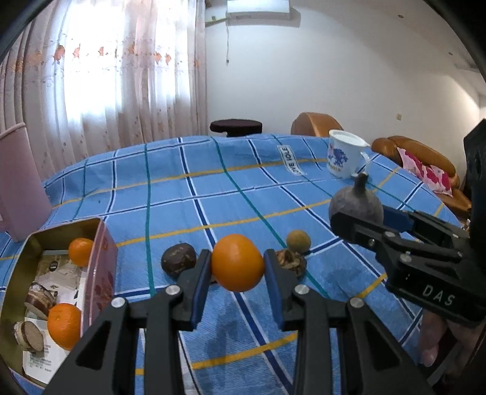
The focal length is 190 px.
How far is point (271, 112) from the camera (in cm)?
220.3
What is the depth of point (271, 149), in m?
0.40
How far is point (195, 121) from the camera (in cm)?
201.3
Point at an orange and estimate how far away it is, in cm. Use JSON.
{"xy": [237, 262], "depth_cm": 10.5}
